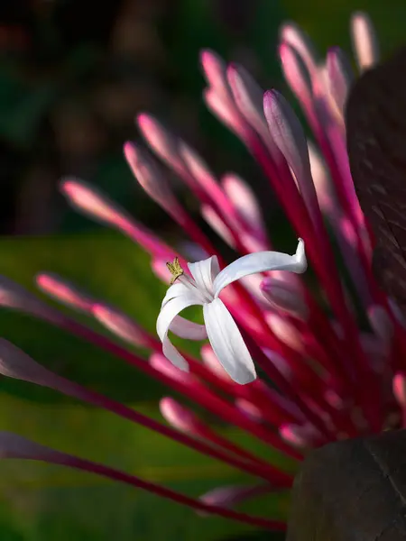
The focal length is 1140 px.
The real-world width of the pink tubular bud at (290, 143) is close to five millimetres.
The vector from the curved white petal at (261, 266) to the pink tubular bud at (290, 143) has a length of thirty-one millimetres.
